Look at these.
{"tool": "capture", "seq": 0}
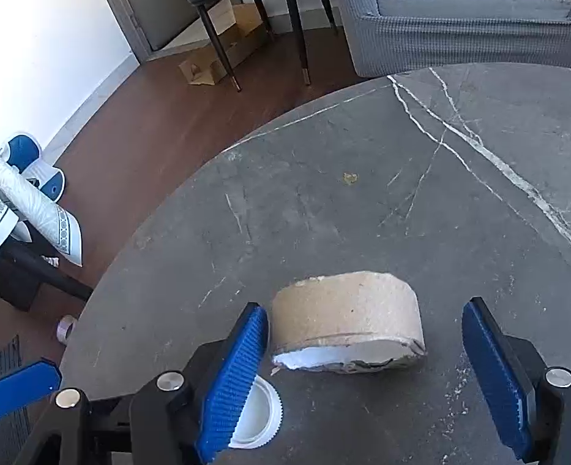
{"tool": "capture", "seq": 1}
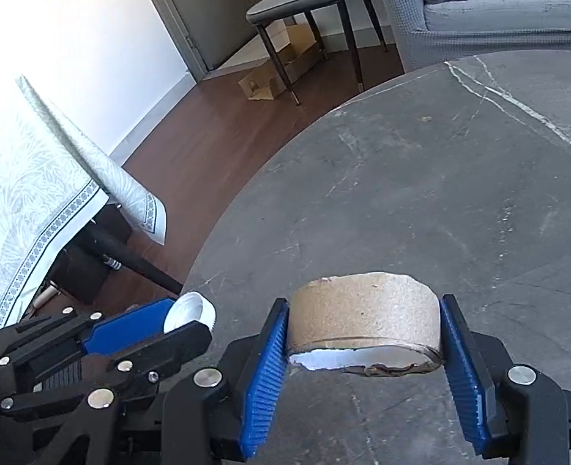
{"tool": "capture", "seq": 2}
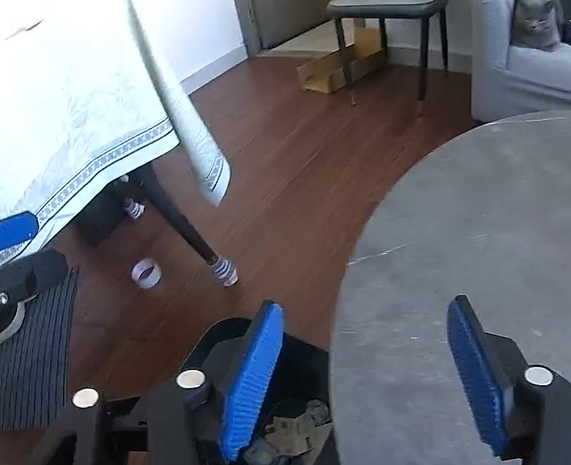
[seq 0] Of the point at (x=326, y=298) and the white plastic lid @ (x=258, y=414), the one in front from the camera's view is the point at (x=326, y=298).
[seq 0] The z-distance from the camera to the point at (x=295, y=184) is 0.20 m.
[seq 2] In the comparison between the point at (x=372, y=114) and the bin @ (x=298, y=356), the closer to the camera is the bin @ (x=298, y=356).
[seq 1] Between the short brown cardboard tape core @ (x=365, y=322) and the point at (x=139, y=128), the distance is 2.23 m.
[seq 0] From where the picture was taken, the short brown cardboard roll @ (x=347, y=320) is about 0.10 m away.
